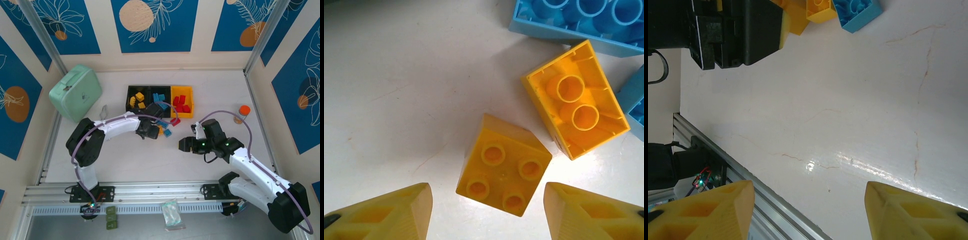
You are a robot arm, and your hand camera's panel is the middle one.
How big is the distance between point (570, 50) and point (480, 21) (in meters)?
0.050

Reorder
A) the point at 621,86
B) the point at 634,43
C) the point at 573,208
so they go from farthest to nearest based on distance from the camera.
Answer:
the point at 621,86
the point at 634,43
the point at 573,208

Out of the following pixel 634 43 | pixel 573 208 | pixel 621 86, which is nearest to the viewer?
pixel 573 208

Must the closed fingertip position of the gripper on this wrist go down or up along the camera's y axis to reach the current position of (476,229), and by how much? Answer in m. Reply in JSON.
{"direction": "down", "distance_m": 0.039}

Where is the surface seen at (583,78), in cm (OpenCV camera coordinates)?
(4.7, -1.9, 9.2)

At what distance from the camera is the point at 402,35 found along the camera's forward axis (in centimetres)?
10.7

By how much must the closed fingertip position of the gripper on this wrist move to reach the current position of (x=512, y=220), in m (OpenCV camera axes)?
(0.017, 0.032, 0.036)

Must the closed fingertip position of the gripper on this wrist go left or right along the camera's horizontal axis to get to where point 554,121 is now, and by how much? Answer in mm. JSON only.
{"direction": "right", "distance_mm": 32}

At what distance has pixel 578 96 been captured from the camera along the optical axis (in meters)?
0.091

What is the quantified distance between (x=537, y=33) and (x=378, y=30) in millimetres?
85

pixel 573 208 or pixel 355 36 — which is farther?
pixel 355 36

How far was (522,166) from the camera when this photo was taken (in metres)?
0.082

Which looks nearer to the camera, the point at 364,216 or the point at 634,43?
the point at 364,216

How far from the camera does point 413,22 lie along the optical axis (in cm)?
10.6

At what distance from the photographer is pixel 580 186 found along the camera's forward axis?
0.124 metres

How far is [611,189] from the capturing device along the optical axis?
4.89 inches

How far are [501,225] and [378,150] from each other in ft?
0.306

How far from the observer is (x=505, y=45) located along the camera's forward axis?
4.25 inches

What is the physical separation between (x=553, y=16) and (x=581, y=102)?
0.042 m

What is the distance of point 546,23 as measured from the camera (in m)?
0.093

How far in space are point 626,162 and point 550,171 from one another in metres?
0.048

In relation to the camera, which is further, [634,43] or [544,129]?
[544,129]

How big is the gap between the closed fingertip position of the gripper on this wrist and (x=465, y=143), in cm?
3.5

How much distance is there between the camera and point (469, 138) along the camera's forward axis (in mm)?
119

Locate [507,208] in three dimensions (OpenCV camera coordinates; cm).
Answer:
(1.0, 4.0, 8.7)

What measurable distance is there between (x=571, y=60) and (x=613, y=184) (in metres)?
0.087

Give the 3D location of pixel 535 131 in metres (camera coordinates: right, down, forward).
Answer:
(0.031, 0.007, 0.117)
